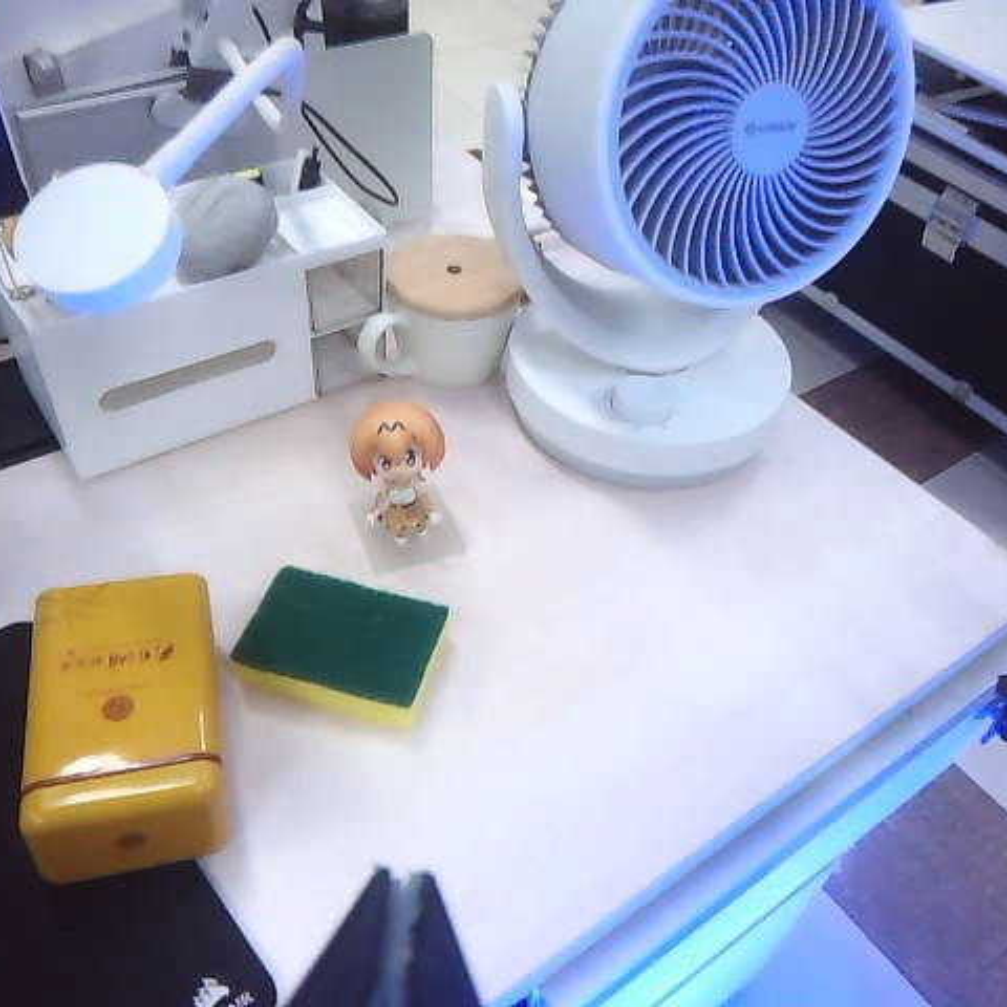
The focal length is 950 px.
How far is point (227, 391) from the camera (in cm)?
66.0
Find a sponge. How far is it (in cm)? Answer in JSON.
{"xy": [338, 645], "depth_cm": 52.2}
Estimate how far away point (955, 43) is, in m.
1.780
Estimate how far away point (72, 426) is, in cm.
60.6
